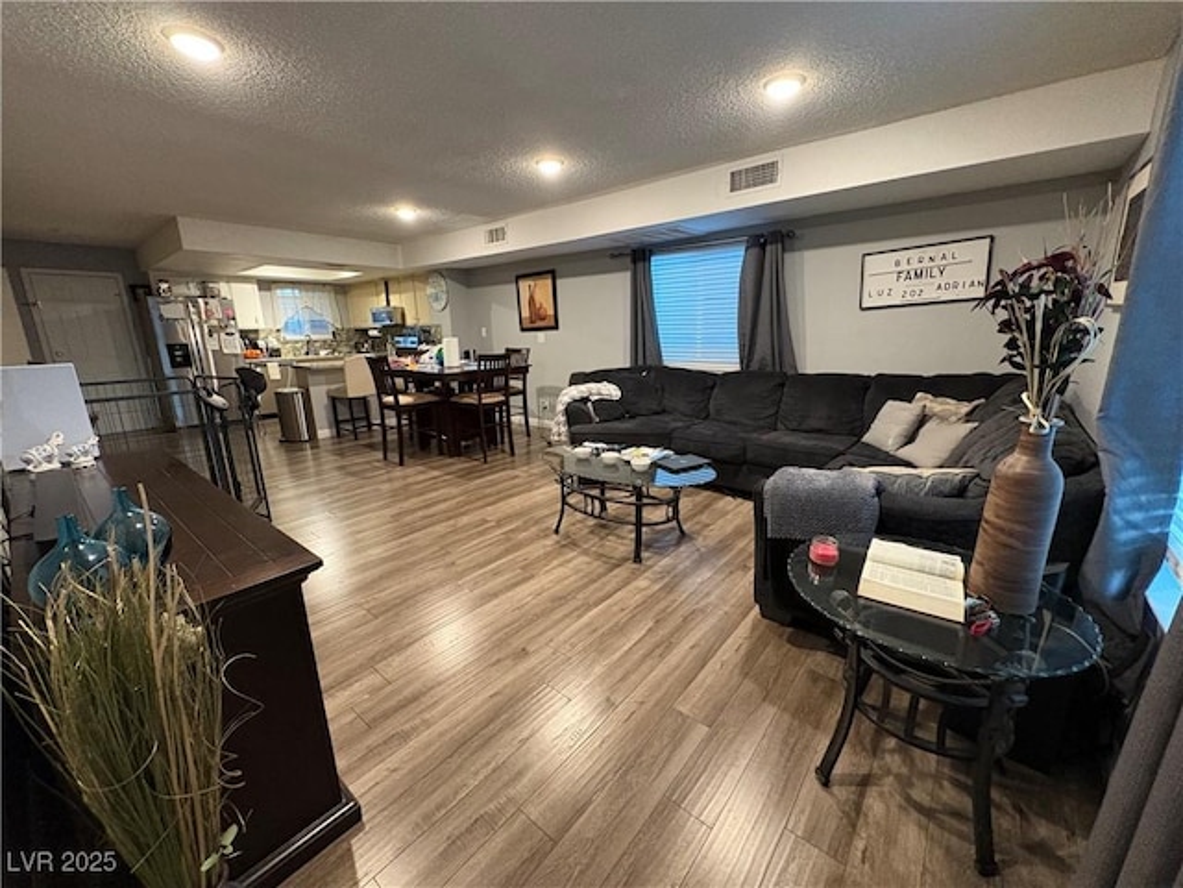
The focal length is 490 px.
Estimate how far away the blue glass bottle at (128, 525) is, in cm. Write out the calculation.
Endpoints: (103, 520), (168, 558)
Physical size ≈ 16.3 cm
Size in the image = sqrt((168 - 103)^2 + (558 - 520)^2) = 75 px
Distance = focal length * physical size / size in the image = 490 * 16.3 / 75 = 106.5 cm
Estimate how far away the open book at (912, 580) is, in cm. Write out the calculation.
Endpoints: (862, 567), (965, 591)
Physical size ≈ 29.0 cm
Size in the image = sqrt((965 - 862)^2 + (591 - 567)^2) = 106 px
Distance = focal length * physical size / size in the image = 490 * 29.0 / 106 = 134.1 cm
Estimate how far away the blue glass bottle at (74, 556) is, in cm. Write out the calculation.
Endpoints: (90, 535), (33, 604)
Physical size ≈ 17.0 cm
Size in the image = sqrt((90 - 33)^2 + (604 - 535)^2) = 89 px
Distance = focal length * physical size / size in the image = 490 * 17.0 / 89 = 93.6 cm
